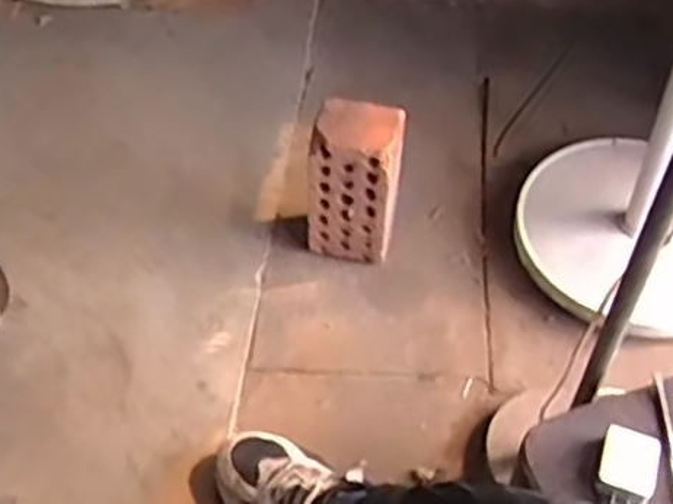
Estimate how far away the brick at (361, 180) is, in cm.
115.8
